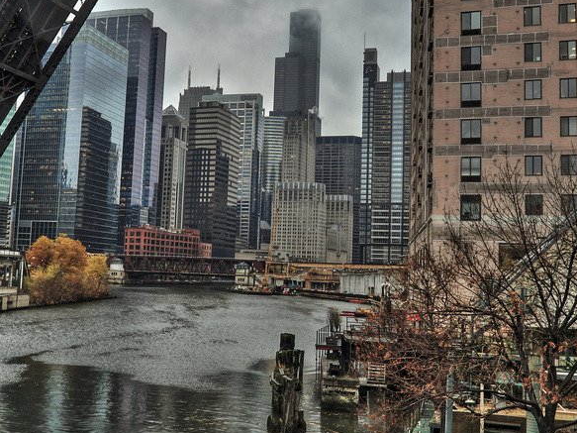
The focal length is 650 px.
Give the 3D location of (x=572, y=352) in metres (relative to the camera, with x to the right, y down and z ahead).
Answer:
(8.77, 4.19, 20.82)

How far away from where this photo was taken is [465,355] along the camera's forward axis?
18592mm

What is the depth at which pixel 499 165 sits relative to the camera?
40.0m

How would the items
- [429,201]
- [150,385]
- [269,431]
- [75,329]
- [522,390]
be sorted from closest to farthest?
[522,390] → [269,431] → [150,385] → [429,201] → [75,329]

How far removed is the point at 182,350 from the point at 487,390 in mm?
41144

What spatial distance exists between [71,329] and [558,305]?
184ft

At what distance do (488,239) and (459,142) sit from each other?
6.68 meters

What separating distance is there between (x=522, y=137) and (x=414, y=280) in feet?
44.3

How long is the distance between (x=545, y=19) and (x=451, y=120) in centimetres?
847

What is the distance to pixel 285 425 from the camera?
27.0 m

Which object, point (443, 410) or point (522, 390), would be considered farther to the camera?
point (443, 410)

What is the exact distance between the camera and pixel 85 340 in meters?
56.3

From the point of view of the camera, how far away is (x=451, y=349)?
1943 centimetres

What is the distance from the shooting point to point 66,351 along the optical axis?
49.3m

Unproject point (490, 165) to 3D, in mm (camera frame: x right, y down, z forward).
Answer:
(12723, -3215, 41865)

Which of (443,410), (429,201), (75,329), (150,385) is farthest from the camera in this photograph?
(75,329)

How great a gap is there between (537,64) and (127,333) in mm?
44010

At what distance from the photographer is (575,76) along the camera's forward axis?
41.0 meters

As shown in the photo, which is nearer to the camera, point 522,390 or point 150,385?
point 522,390

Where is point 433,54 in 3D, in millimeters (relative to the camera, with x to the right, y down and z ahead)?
(9673, -10855, 43767)

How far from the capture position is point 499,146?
138 ft

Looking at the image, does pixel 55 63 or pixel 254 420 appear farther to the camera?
pixel 55 63

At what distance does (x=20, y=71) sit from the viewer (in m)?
36.3
